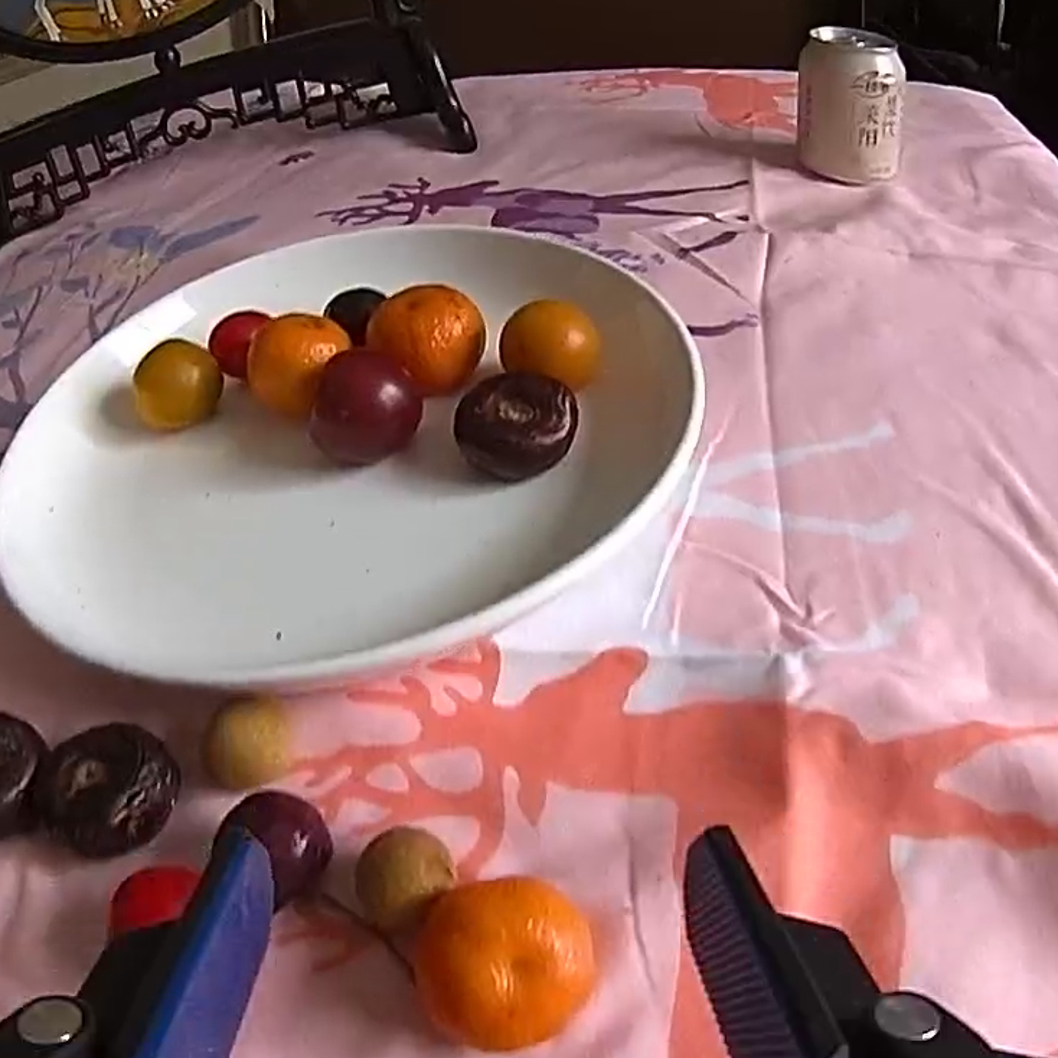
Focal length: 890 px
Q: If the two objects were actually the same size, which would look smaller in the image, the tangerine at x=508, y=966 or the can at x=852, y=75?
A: the can
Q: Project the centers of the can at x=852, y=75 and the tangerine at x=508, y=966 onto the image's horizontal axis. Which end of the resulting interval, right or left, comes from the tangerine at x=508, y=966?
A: left
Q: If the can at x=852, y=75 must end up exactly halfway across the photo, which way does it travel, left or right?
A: left
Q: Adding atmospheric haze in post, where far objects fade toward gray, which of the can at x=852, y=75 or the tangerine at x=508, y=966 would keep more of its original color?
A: the tangerine
